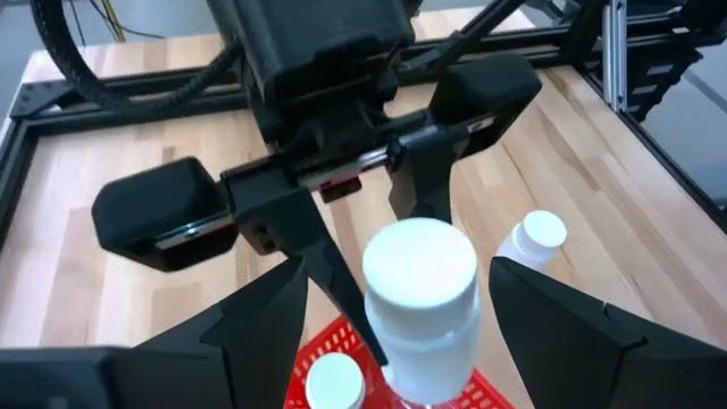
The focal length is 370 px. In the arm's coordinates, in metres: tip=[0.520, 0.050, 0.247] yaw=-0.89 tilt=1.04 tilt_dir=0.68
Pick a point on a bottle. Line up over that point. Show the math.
Bottle: pixel (420, 257)
Spot straight below the gripper: (400, 273)
Offset right in the picture ≈ 0.006 m
Offset up in the picture ≈ 0.006 m
Picture right, in the arm's axes = (cos(yaw), sin(yaw)) = (cos(-0.89), sin(-0.89)) = (0.629, -0.777)
Picture up, in the arm's axes = (-sin(yaw), cos(yaw)) = (0.777, 0.629)
Move = offset right × picture right + offset up × picture up = 0.006 × (0.629, -0.777) + 0.006 × (0.777, 0.629) = (0.008, -0.001) m
Target = tip + move = (0.520, 0.050) + (0.008, -0.001) = (0.528, 0.049) m
Distance to move = √(0.008² + (-0.001)²) = 0.008 m
Lined up already (within 0.02 m)? 0.008 < 0.02, so yes
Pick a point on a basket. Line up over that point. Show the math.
Basket: pixel (336, 340)
Spot straight below the gripper: (400, 273)
Offset right in the picture ≈ -0.034 m
Offset up in the picture ≈ 0.039 m (as if seen from straight overhead; perspective puts the point's pixel below the landing spot)
Picture right, in the arm's axes = (cos(yaw), sin(yaw)) = (cos(-0.89), sin(-0.89)) = (0.629, -0.777)
Picture up, in the arm's axes = (-sin(yaw), cos(yaw)) = (0.777, 0.629)
Move = offset right × picture right + offset up × picture up = -0.034 × (0.629, -0.777) + 0.039 × (0.777, 0.629) = (0.009, 0.051) m
Target = tip + move = (0.520, 0.050) + (0.009, 0.051) = (0.529, 0.101) m
Distance to move = √(0.009² + 0.051²) = 0.052 m
Lined up already (within 0.02 m)? 0.052 ≥ 0.02, so no
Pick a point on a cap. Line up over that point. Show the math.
Cap: pixel (334, 380)
Spot straight below the gripper: (400, 273)
Offset right in the picture ≈ -0.032 m
Offset up in the picture ≈ 0.008 m (as if seen from straight overhead; perspective puts the point's pixel below the landing spot)
Picture right, in the arm's axes = (cos(yaw), sin(yaw)) = (cos(-0.89), sin(-0.89)) = (0.629, -0.777)
Picture up, in the arm's axes = (-sin(yaw), cos(yaw)) = (0.777, 0.629)
Move = offset right × picture right + offset up × picture up = -0.032 × (0.629, -0.777) + 0.008 × (0.777, 0.629) = (-0.014, 0.030) m
Target = tip + move = (0.520, 0.050) + (-0.014, 0.030) = (0.506, 0.080) m
Distance to move = √((-0.014)² + 0.030²) = 0.033 m
Lined up already (within 0.02 m)? 0.033 ≥ 0.02, so no
